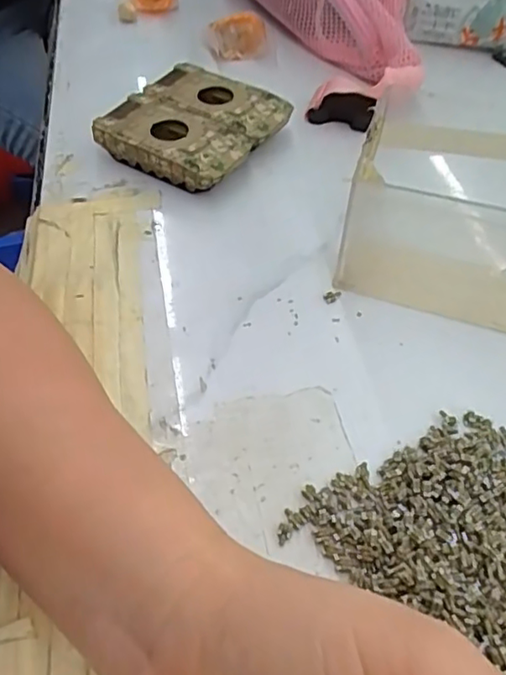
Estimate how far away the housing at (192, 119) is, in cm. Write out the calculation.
Edges: (91, 128), (293, 109)
Physical size ~ 13.5 cm
Size in pixels = sqrt((293 - 91)**2 + (128 - 109)**2) = 203 px
Focal length ~ 600 px
Depth = focal length * physical size / size in pixels = 600 * 13.5 / 203 = 39.9 cm
